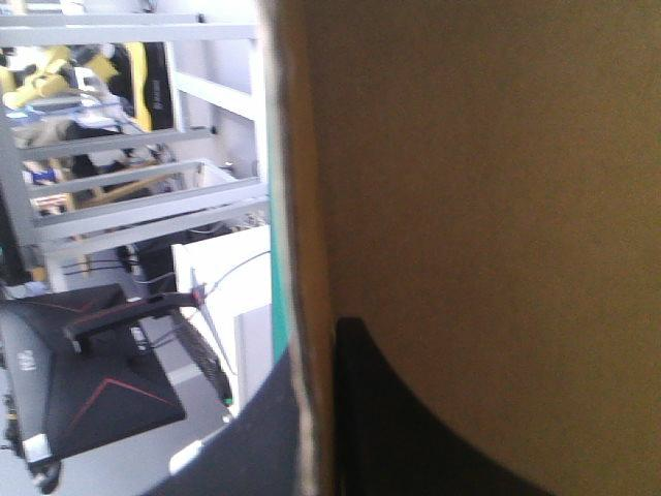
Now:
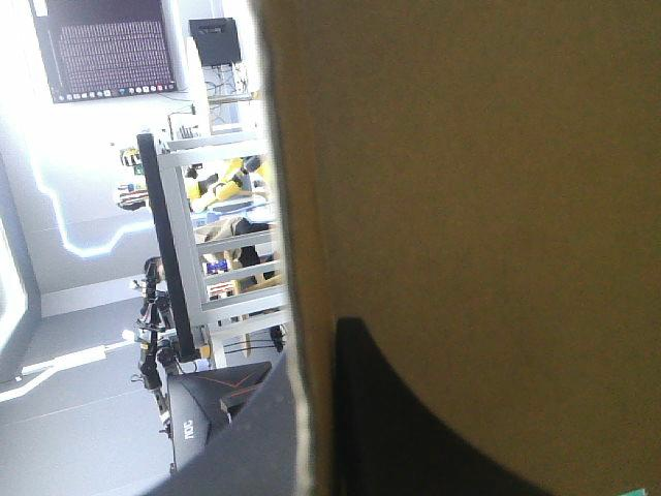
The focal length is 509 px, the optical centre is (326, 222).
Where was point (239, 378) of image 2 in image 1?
[82, 302]
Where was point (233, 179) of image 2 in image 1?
[59, 72]
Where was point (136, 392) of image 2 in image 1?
out of view
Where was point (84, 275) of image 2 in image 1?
out of view
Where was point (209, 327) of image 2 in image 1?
[42, 246]
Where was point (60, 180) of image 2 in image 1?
out of view
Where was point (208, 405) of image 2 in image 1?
[48, 333]
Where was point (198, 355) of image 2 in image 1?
[30, 278]
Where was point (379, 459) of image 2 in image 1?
on the gripper
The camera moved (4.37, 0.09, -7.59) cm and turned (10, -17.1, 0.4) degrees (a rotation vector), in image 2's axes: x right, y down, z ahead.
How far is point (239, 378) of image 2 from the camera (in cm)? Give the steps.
Same point in image 1: (82, 302)
Lens distortion: small
Without the rotation = (82, 302) rotated by (-10, 17.1, -0.4) degrees = (245, 386)
Disparity in y = 386 - 378 = 8 px, too small to triangulate
Depth: about 171.4 cm
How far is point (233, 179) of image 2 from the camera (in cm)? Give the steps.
Same point in image 1: (59, 72)
Lens distortion: small
Without the rotation = (59, 72) rotated by (-10, 17.1, -0.4) degrees = (236, 176)
Disparity in x = 236 - 233 = 3 px, too small to triangulate
Depth: about 380.6 cm
